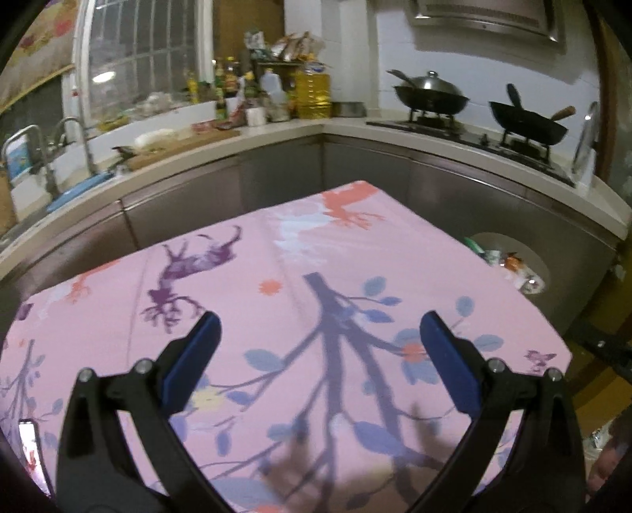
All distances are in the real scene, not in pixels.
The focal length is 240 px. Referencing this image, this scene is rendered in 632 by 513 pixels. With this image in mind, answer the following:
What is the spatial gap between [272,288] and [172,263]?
0.207 m

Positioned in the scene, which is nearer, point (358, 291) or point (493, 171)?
point (358, 291)

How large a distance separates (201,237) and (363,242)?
1.023 feet

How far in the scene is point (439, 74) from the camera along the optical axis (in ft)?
2.809

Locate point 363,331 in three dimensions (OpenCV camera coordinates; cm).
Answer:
(5.1, 9.6, 27.0)

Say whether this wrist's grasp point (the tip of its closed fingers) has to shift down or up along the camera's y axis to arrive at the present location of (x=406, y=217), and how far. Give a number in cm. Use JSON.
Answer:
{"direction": "up", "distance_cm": 9.9}

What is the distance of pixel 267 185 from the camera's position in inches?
32.39

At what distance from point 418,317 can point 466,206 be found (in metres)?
0.514

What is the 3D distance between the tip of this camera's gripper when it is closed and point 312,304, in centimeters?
17.9

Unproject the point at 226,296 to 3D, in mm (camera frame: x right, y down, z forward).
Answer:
(-129, 66, 315)

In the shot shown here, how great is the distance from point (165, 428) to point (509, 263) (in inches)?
22.76

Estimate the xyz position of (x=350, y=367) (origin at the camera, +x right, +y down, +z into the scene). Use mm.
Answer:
(32, 126, 235)

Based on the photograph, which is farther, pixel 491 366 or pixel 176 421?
pixel 176 421

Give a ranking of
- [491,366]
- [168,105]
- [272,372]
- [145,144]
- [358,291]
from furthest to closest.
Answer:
[168,105], [145,144], [358,291], [272,372], [491,366]

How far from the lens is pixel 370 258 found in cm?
37.5

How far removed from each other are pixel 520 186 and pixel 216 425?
0.791 meters

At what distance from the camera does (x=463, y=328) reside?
0.854 ft

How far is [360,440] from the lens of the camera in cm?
17.2

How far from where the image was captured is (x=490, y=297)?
0.290 m

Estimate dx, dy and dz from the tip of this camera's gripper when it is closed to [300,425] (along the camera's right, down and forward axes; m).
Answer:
(-0.018, 0.132, 0.055)

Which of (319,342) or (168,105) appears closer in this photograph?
(319,342)

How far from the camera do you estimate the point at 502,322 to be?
25.6cm

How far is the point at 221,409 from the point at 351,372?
0.464ft

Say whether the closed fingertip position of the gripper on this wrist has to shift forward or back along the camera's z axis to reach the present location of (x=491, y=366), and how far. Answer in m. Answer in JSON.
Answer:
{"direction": "back", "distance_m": 0.067}

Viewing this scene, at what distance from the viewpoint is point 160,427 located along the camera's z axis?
42 millimetres

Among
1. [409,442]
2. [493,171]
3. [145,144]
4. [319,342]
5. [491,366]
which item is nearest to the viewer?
[491,366]

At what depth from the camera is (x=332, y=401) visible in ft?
0.676
